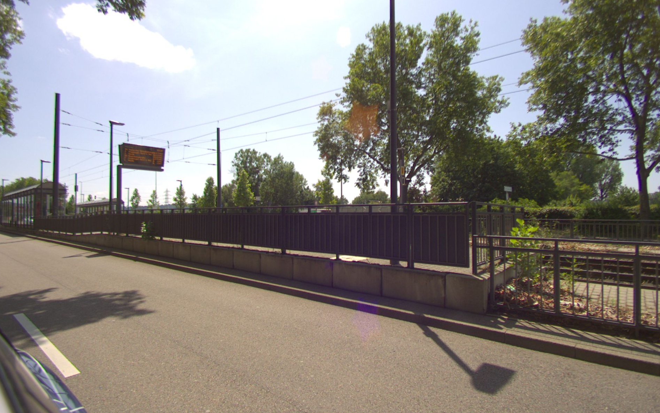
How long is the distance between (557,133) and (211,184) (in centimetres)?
5674

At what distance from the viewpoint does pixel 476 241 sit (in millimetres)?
4676

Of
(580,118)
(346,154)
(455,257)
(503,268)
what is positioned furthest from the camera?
(346,154)

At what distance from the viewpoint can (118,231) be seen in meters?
13.0

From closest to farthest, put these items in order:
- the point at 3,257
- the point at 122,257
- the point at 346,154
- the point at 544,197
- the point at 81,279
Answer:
the point at 81,279 < the point at 122,257 < the point at 3,257 < the point at 346,154 < the point at 544,197

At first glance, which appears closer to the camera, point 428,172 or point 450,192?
point 428,172

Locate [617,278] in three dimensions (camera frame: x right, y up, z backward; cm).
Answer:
(651, -159, -798)

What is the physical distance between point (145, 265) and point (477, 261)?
28.4 ft

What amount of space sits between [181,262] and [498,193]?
5473 centimetres

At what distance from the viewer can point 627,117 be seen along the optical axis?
66.3 ft

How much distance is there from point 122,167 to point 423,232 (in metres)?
13.1

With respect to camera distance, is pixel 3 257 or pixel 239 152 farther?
pixel 239 152

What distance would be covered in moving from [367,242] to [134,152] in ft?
40.3

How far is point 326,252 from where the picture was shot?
20.5ft

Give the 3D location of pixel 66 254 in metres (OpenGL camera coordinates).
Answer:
(-9.61, -1.72, -12.48)

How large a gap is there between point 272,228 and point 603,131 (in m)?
28.0

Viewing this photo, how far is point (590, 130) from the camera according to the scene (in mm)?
23002

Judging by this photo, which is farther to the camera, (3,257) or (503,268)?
(3,257)

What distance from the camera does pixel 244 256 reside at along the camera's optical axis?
7.60m

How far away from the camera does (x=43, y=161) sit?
76.4ft

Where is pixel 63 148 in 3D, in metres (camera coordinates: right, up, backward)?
(-17.17, 3.63, -22.05)

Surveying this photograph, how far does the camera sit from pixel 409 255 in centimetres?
518

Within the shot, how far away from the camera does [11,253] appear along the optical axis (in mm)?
13607
